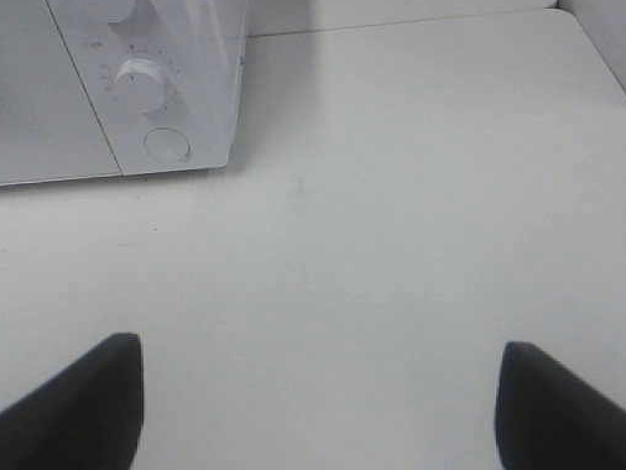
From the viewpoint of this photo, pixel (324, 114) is 586 mm away.
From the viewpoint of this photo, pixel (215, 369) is 418 mm away.
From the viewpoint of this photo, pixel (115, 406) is 103 mm away.
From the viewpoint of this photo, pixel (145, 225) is 514 mm away.
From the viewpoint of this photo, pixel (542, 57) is 613 mm away.
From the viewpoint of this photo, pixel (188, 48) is 439 mm away.
